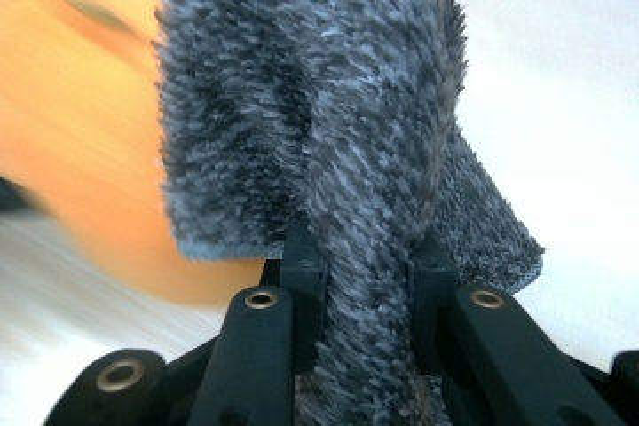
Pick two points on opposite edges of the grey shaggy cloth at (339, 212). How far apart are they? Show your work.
Physical span ≈ 9.3 cm
Opposite edges: (169, 212), (512, 212)
Apparent span = 512 − 169 = 343 px
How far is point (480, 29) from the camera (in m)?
0.258
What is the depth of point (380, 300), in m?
0.076
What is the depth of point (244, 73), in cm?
8.5
